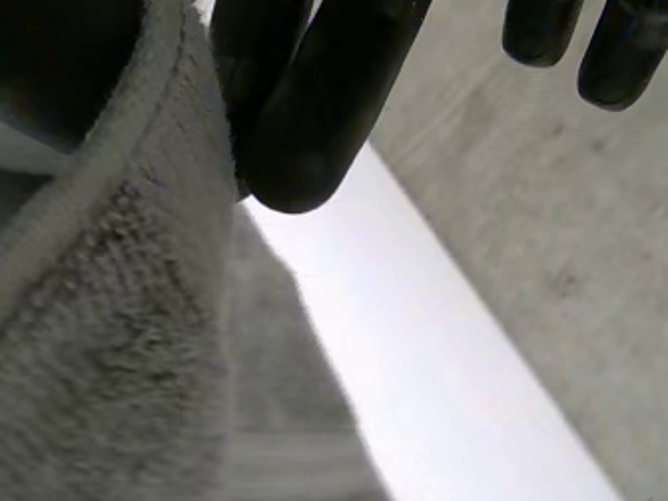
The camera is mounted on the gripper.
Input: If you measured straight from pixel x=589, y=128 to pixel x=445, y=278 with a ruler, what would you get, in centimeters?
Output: 18.2
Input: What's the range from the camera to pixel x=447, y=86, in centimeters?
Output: 78.9
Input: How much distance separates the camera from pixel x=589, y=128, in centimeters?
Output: 70.4
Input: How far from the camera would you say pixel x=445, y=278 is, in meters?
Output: 0.734
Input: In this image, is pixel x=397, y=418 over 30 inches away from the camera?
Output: No
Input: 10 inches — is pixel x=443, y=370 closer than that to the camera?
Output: No
